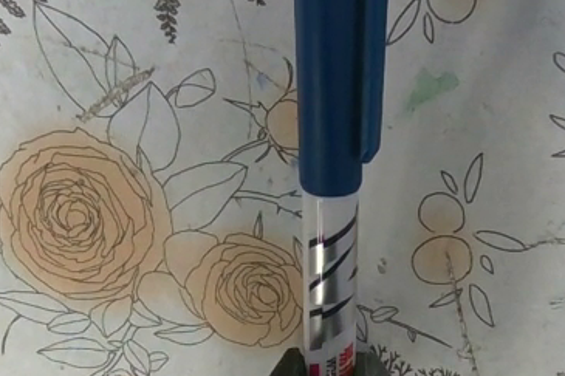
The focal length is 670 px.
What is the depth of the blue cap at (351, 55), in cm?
9.7
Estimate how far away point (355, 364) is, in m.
0.135
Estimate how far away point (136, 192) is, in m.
0.144
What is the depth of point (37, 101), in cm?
13.9
